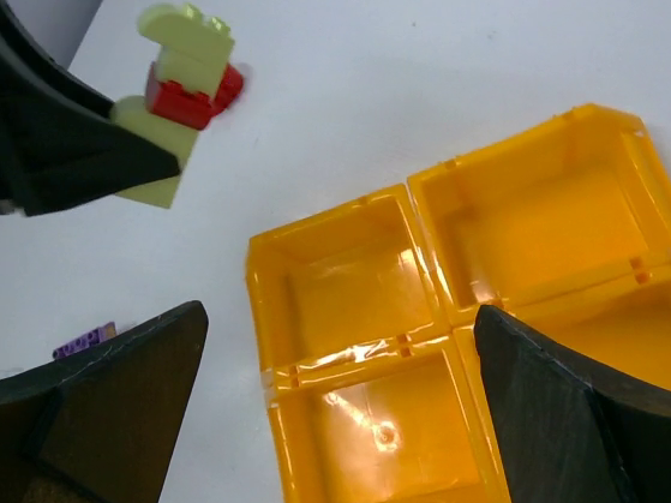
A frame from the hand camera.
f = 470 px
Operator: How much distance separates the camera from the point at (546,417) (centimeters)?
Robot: 9.0cm
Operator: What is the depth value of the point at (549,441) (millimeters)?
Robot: 89mm
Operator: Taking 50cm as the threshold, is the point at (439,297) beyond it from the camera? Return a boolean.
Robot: false
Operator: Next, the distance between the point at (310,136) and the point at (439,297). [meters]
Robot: 0.249m
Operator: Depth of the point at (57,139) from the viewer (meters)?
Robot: 0.255m
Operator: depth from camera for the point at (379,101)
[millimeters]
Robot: 473mm
